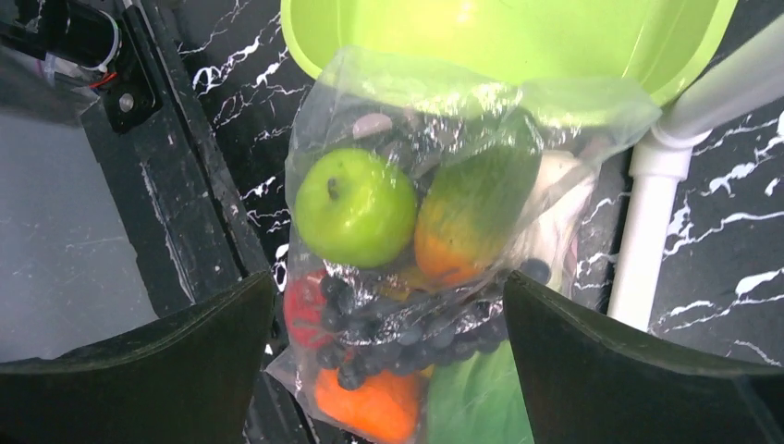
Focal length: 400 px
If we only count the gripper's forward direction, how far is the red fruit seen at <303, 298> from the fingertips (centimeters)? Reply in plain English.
In the pointing direction, the distance still to close between the jaws and the red fruit seen at <303, 298> is 5.6 centimeters.
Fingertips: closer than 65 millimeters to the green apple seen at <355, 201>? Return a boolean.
false
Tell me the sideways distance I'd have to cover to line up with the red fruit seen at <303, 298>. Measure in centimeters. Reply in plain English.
Seen from the wrist camera, the red fruit seen at <303, 298> is offset from the fingertips by 5.7 centimeters to the left.
